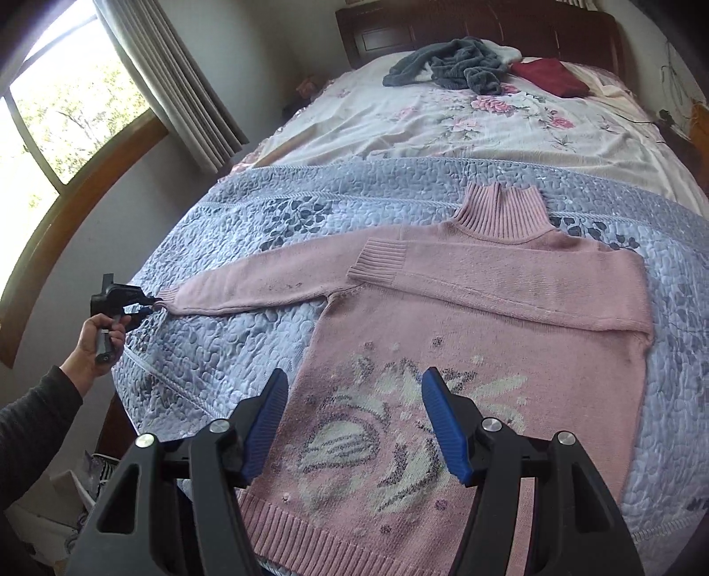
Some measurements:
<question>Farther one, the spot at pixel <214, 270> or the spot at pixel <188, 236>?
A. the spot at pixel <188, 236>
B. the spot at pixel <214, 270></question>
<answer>A</answer>
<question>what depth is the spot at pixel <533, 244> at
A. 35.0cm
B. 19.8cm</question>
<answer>A</answer>
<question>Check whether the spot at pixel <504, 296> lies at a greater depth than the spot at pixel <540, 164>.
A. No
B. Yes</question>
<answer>A</answer>
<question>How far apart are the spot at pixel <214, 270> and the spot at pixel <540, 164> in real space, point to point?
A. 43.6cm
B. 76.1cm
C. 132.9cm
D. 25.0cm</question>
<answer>B</answer>
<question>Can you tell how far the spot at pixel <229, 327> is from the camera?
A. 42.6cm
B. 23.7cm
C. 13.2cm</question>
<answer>A</answer>
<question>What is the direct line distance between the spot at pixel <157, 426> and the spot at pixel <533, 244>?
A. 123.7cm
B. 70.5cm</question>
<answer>B</answer>
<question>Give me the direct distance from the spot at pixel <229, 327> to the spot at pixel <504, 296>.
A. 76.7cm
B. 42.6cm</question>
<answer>B</answer>
